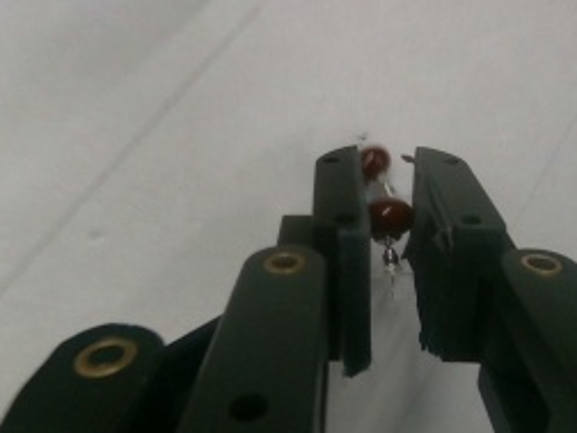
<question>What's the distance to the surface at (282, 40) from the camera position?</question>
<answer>13.3 cm from the camera.</answer>
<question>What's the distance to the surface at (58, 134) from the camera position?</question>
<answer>12.6 cm from the camera.</answer>
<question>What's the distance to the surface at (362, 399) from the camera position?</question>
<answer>10.4 cm from the camera.</answer>
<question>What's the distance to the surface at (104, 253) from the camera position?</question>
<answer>11.6 cm from the camera.</answer>
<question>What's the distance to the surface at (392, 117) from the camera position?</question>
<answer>12.6 cm from the camera.</answer>
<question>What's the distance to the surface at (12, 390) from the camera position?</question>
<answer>10.7 cm from the camera.</answer>
